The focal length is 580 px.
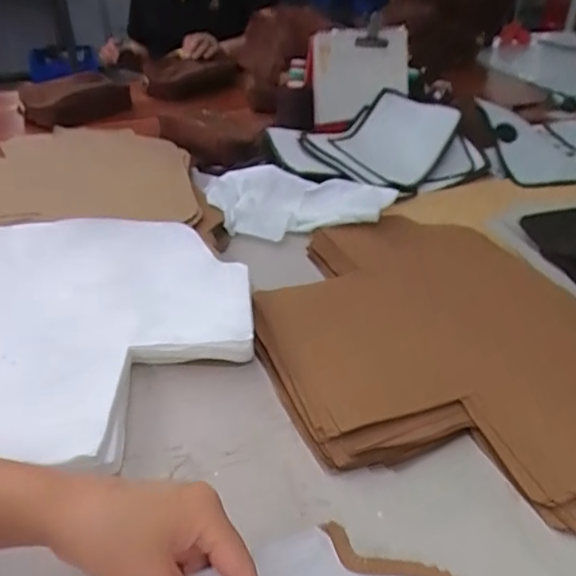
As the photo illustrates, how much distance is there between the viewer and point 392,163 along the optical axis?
102.4 centimetres

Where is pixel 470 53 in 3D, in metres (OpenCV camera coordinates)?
(0.399, -0.514, 1.279)

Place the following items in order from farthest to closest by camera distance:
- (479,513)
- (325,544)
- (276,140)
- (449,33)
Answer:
(449,33) → (276,140) → (479,513) → (325,544)

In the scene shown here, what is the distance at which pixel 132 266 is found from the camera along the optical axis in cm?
58.9

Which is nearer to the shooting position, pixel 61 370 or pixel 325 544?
pixel 325 544

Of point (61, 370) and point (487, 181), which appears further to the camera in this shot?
point (487, 181)

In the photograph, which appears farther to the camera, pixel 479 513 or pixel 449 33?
pixel 449 33

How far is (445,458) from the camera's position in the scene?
0.456 meters

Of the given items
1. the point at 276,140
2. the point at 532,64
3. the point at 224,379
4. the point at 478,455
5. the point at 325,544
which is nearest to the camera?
the point at 325,544

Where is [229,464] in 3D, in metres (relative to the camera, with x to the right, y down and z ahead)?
(-0.045, 0.137, 0.453)

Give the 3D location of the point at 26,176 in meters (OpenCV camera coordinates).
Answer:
(-0.398, -0.170, 0.891)

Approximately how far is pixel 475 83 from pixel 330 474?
131.4cm

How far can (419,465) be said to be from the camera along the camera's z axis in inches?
17.69

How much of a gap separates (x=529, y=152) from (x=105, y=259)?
0.738 m

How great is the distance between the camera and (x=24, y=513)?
0.304 meters

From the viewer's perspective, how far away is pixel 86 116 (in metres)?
1.156

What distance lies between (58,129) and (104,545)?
0.802m

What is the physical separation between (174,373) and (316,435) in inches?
5.93

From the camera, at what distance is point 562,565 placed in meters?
0.390

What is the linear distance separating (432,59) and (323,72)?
0.404 meters

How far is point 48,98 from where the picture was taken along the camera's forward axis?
1.096m

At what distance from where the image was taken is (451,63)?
123.1 centimetres

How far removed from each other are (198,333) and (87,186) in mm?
524
